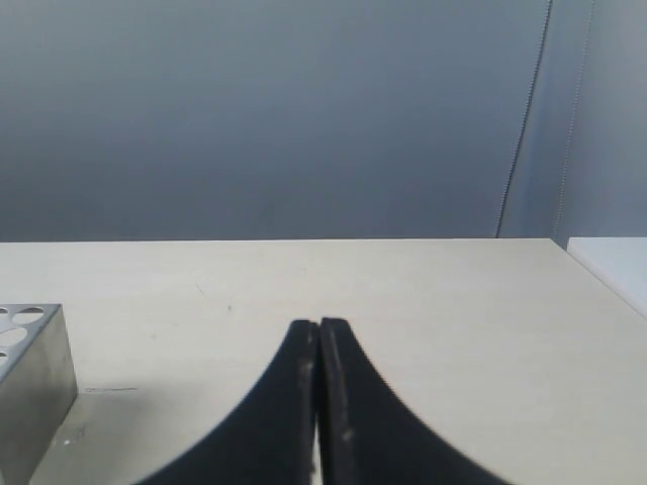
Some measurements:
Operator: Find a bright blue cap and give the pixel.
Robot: I don't see the bright blue cap anywhere in the frame.
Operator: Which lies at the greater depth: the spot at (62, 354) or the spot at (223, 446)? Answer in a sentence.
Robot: Comparing the spot at (62, 354) with the spot at (223, 446), the object at greater depth is the spot at (62, 354).
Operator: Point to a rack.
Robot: (29, 394)
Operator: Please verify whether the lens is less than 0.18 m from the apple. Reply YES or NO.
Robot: This photo doesn't show any apple.
